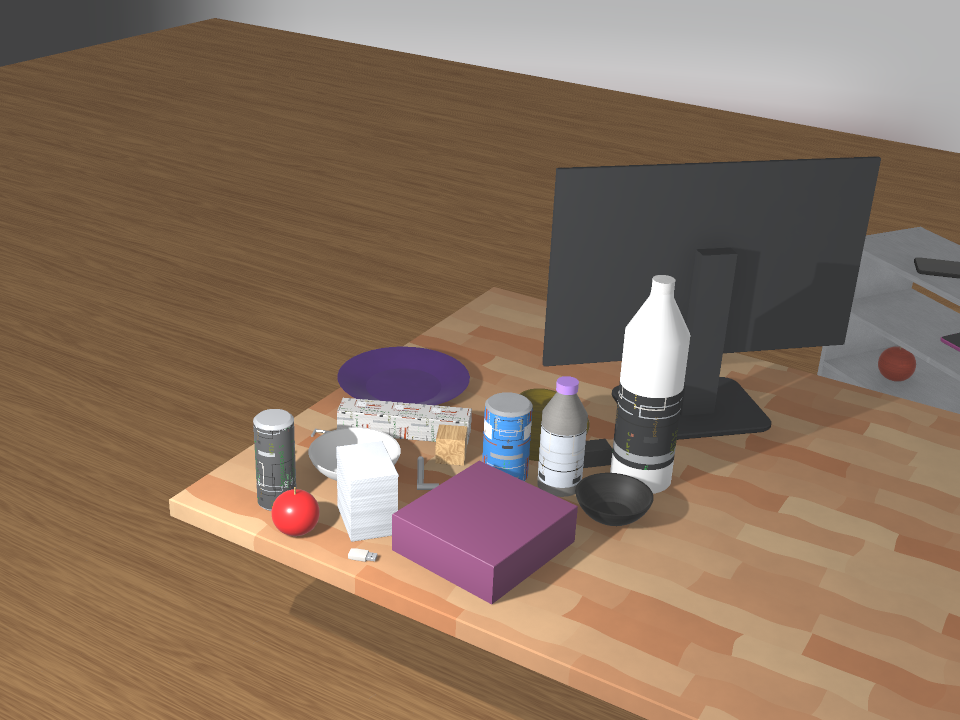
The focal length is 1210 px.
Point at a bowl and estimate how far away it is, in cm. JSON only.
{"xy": [613, 498], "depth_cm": 167.9}
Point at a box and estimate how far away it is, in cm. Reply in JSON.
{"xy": [484, 530], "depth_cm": 151.2}
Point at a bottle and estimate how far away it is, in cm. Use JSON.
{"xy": [562, 440], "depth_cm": 164.9}
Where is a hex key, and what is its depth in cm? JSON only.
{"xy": [421, 476], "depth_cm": 170.8}
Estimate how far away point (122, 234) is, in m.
4.247
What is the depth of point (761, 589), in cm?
152.1
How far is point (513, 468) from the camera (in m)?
1.688
